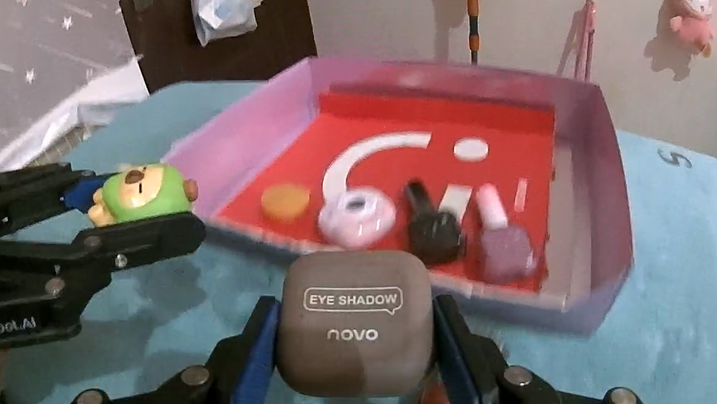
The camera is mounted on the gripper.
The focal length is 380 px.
Estimate the eyeshadow case's real width, not how big it looks in the image.
A: 97 mm
B: 46 mm
B
Which is closer to the camera if you compare the eyeshadow case and the polish bottles?
A: the polish bottles
B: the eyeshadow case
B
